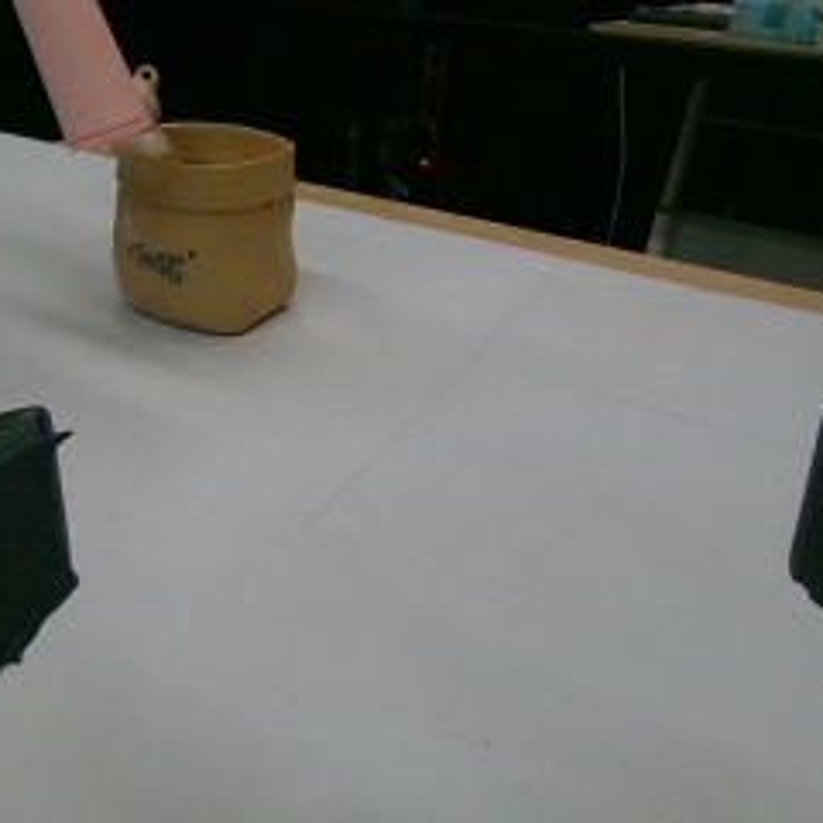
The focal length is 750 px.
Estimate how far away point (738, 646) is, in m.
0.195
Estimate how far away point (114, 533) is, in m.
0.223
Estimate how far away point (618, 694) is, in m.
0.181
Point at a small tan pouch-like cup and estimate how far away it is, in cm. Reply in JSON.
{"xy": [207, 197], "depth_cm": 30.0}
